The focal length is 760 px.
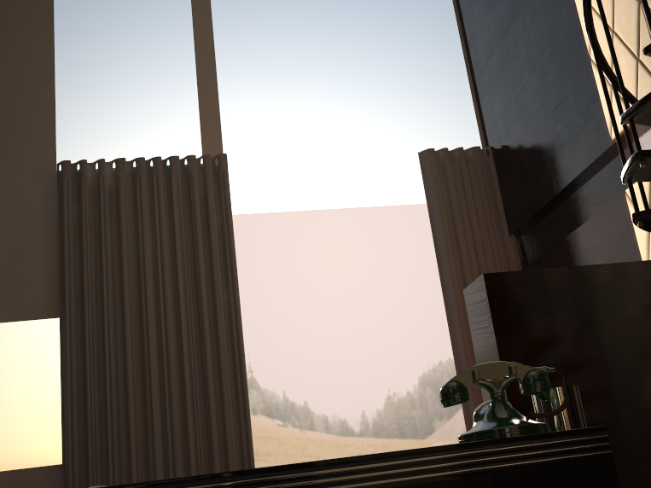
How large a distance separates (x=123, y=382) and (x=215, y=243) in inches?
49.3

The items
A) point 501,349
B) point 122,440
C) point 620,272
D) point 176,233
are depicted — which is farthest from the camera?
point 176,233

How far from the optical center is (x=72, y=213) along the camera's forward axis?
5900 millimetres

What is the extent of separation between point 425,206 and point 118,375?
3.22m

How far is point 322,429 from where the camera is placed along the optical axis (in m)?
6.30

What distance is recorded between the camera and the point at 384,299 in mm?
6767

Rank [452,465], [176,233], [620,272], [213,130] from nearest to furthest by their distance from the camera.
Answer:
[452,465]
[620,272]
[176,233]
[213,130]

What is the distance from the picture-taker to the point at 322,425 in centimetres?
632

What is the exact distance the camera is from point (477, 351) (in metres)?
3.86

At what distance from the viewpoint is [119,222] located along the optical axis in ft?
19.3

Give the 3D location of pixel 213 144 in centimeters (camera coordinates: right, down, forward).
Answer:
(-93, -83, 632)

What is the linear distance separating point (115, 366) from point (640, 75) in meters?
4.03

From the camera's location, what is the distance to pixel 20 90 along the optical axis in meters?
6.23

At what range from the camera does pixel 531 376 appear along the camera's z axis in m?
1.26

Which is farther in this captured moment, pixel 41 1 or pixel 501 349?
pixel 41 1

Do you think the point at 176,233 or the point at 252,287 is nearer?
the point at 176,233

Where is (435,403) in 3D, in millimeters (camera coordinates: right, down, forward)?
(953, 1379, 6522)

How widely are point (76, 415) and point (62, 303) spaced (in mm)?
837

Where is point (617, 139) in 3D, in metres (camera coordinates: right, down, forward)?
(1.17, -0.42, 3.03)

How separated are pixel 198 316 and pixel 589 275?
9.97 feet

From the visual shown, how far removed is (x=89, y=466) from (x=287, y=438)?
1.65 metres

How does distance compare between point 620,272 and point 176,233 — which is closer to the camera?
point 620,272

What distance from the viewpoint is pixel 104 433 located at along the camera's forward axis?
5.39 metres
